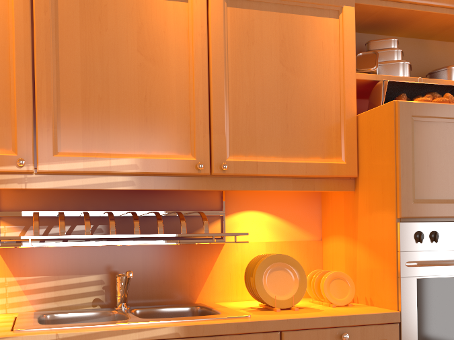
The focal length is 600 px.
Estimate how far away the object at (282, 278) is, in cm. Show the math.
Endpoints: (279, 254), (279, 308)
Actual span ~ 20.1 cm
Span in the image = 308 - 254 = 54 px
Distance = focal length * actual span / span in the image = 600 * 20.1 / 54 = 223.3 cm
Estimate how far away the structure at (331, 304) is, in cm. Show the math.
Endpoints: (310, 301), (351, 305)
Actual span ~ 16.1 cm
Span in the image = sqrt((351 - 310)**2 + (305 - 301)**2) = 41 px
Distance = focal length * actual span / span in the image = 600 * 16.1 / 41 = 235.6 cm
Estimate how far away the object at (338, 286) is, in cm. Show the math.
Endpoints: (337, 271), (337, 306)
Actual span ~ 13.3 cm
Span in the image = 306 - 271 = 35 px
Distance = focal length * actual span / span in the image = 600 * 13.3 / 35 = 228.0 cm
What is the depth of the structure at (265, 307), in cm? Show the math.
Endpoints: (258, 306), (299, 309)
Actual span ~ 15.6 cm
Span in the image = sqrt((299 - 258)**2 + (309 - 306)**2) = 41 px
Distance = focal length * actual span / span in the image = 600 * 15.6 / 41 = 228.3 cm
